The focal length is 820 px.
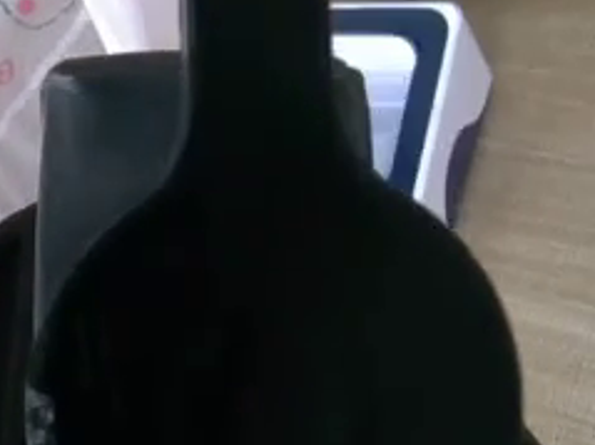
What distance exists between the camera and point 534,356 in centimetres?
36.3

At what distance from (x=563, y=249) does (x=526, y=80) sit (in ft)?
0.271

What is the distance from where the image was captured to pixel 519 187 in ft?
1.286

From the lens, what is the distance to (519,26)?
16.52 inches

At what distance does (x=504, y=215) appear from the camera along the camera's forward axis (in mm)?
390

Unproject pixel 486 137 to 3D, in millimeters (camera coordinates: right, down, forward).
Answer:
(82, -38, 405)

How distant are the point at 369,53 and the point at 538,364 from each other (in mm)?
146

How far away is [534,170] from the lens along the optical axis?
0.393 m

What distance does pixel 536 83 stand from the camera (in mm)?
407

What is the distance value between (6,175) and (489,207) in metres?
0.285

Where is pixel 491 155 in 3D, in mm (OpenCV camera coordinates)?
(84, -30, 401)

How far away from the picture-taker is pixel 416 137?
0.343 m

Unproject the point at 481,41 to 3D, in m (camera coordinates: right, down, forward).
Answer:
(0.083, -0.085, 0.423)

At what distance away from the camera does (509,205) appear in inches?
15.36

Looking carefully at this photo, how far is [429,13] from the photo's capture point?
355 millimetres

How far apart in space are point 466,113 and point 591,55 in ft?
0.220
